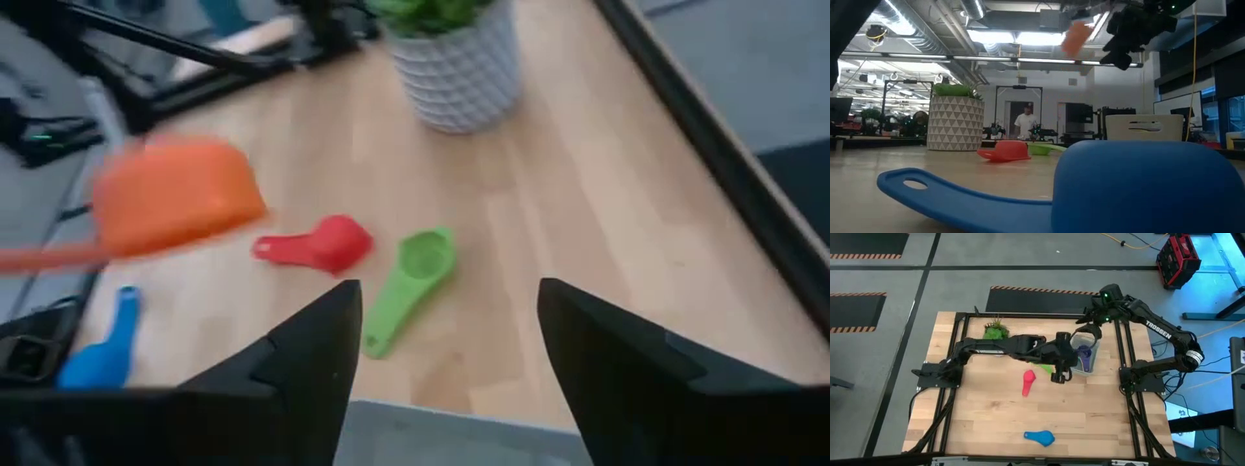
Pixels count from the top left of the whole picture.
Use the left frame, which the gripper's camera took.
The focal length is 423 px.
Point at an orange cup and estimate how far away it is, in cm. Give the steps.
Pixel: (175, 194)
Edges: (110, 158), (138, 257)
Size in the image = sqrt((138 - 110)**2 + (257 - 158)**2) = 103 px
Physical size ~ 4.6 cm
Depth = focal length * physical size / size in the image = 423 * 4.6 / 103 = 18.9 cm
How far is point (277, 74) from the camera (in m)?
0.685
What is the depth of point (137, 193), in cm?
17.8
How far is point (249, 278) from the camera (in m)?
0.470
